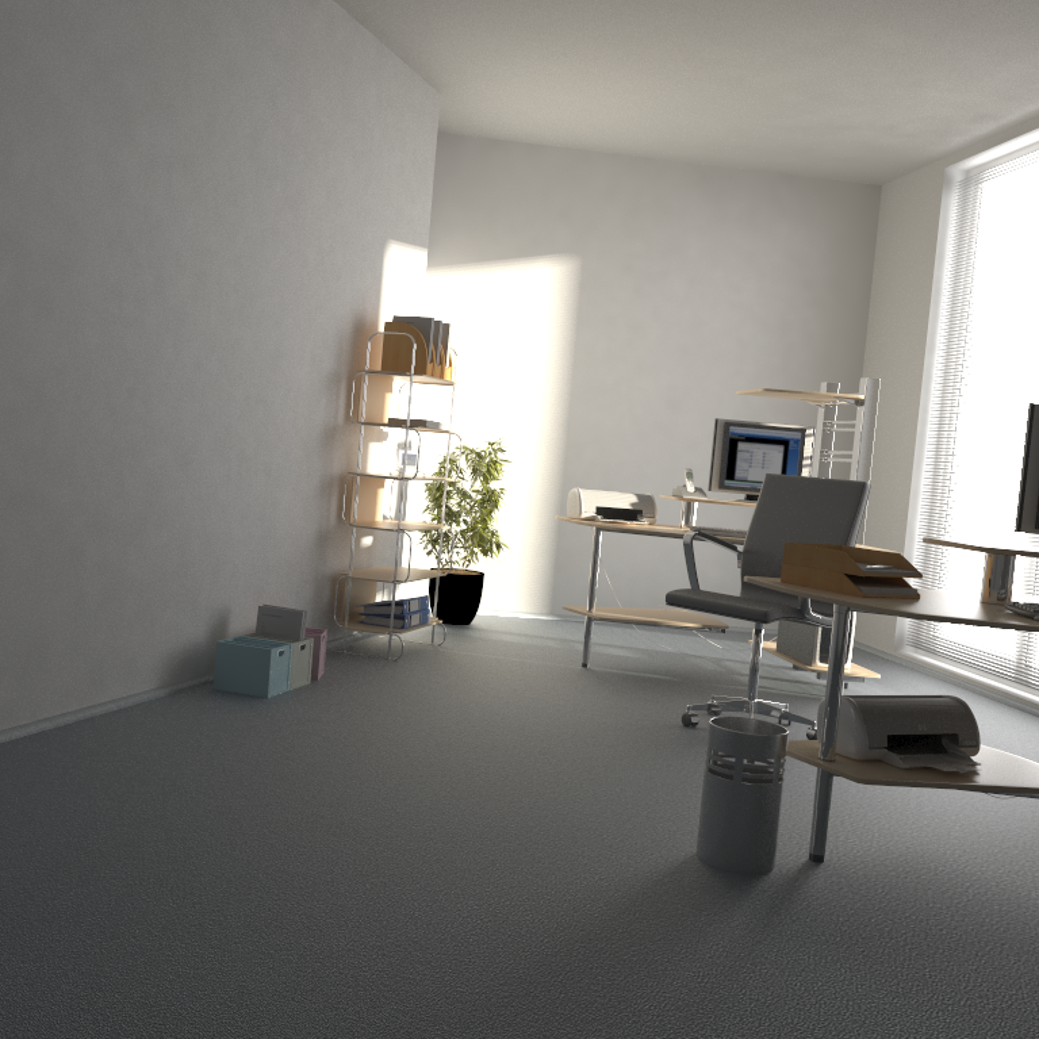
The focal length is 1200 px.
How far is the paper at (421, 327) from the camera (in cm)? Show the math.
Edge pixels: (395, 315), (433, 360)
Actual size ≈ 29.5 cm
Size in pixels = sqrt((433 - 395)^2 + (360 - 315)^2) = 59 px
Depth = focal length * actual size / size in pixels = 1200 * 29.5 / 59 = 600.0 cm
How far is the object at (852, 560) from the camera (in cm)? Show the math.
Edge pixels: (783, 559), (918, 570)
Actual size ≈ 38.1 cm
Size in pixels = sqrt((918 - 783)^2 + (570 - 559)^2) = 135 px
Depth = focal length * actual size / size in pixels = 1200 * 38.1 / 135 = 338.7 cm
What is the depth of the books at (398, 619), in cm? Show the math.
Edge pixels: (358, 622), (430, 616)
Actual size ≈ 36.7 cm
Size in pixels = sqrt((430 - 358)^2 + (622 - 616)^2) = 72 px
Depth = focal length * actual size / size in pixels = 1200 * 36.7 / 72 = 611.7 cm
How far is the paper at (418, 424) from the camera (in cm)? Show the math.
Edge pixels: (386, 421), (442, 425)
Actual size ≈ 28.7 cm
Size in pixels = sqrt((442 - 386)^2 + (425 - 421)^2) = 56 px
Depth = focal length * actual size / size in pixels = 1200 * 28.7 / 56 = 615.0 cm
